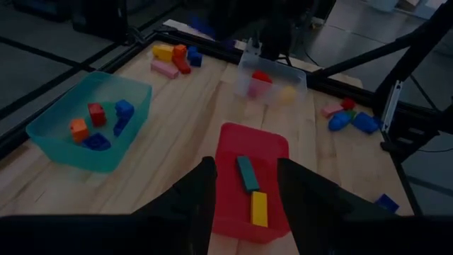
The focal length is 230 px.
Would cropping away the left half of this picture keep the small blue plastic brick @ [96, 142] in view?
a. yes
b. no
b
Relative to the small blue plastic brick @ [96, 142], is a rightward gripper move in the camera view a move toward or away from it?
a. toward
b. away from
b
